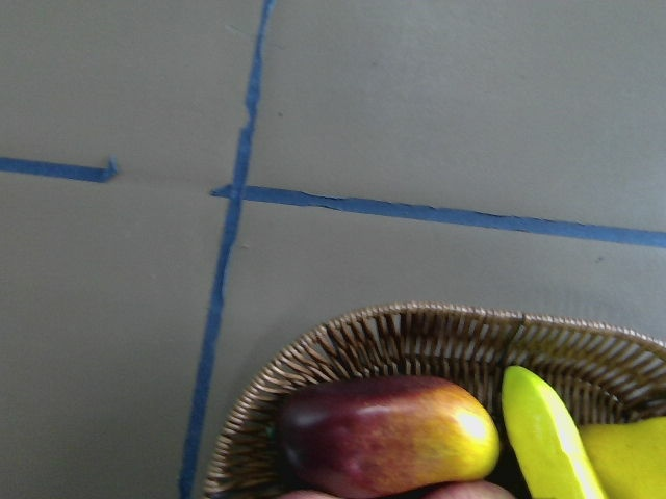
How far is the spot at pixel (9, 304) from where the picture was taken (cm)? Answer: 32.8
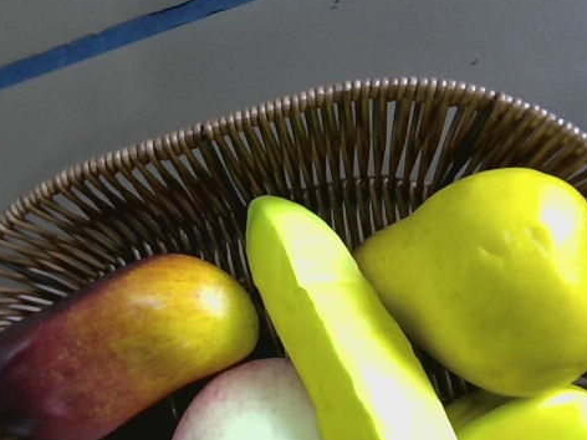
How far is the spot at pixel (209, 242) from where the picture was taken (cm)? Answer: 25.9
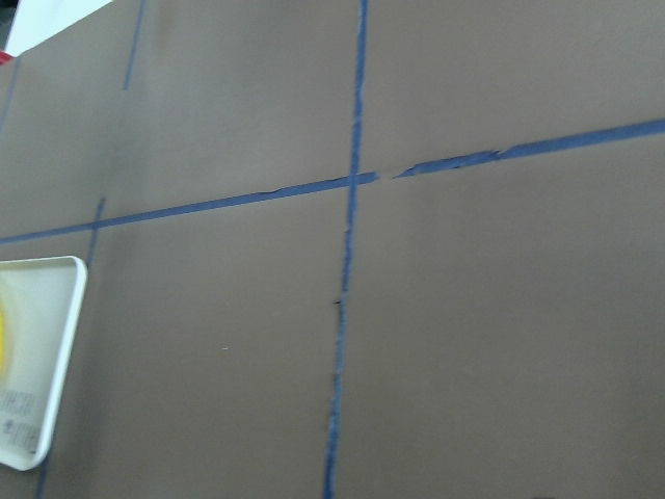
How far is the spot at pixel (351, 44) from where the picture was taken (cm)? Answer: 48.4
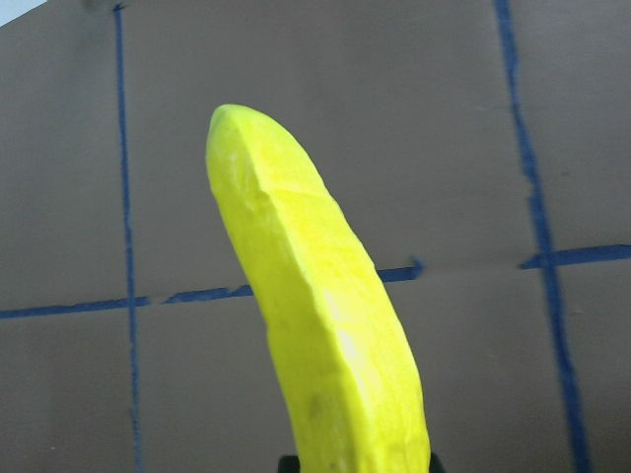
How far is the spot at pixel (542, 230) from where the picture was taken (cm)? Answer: 31.9
